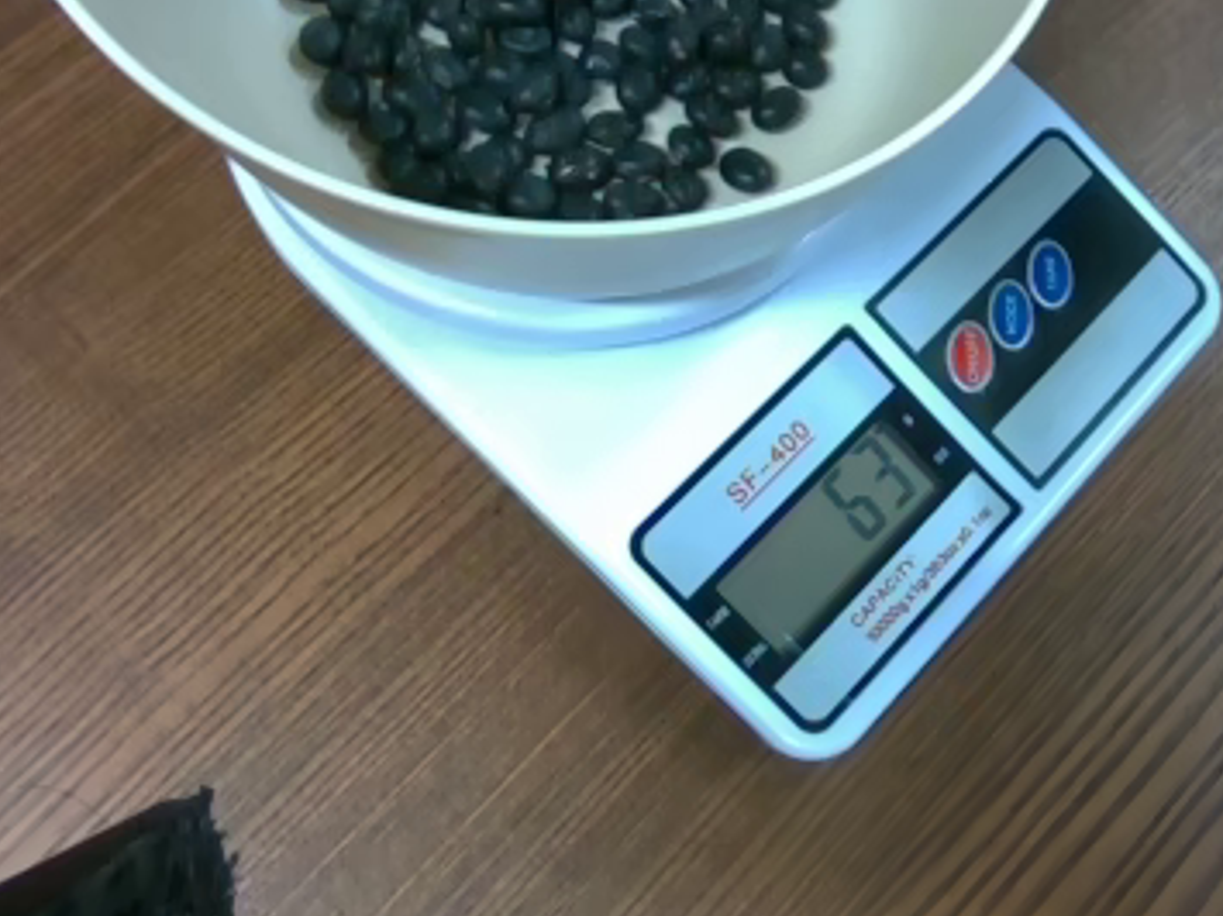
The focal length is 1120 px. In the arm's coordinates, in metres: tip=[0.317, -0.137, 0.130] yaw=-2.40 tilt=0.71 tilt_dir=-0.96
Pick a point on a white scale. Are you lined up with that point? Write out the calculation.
White scale: at (797, 439)
Going straight down, the gripper lands at: (688, 802)
Error right in the picture ≈ 0.019 m
Error up in the picture ≈ 0.074 m
Picture right, in the arm's axes = (cos(yaw), sin(yaw)) = (cos(-2.40), sin(-2.40)) = (-0.737, -0.675)
Picture up, in the arm's axes = (-sin(yaw), cos(yaw)) = (0.675, -0.737)
Move = error right · picture right + error up · picture up = 0.019 · (-0.737, -0.675) + 0.074 · (0.675, -0.737) = (0.036, -0.067) m
Goal = tip + move = (0.317, -0.137) + (0.036, -0.067) = (0.353, -0.204) m
Length of the move = √(0.036² + (-0.067)²) = 0.076 m
Lined up (within 0.02 m)? 0.076 ≥ 0.02, so no
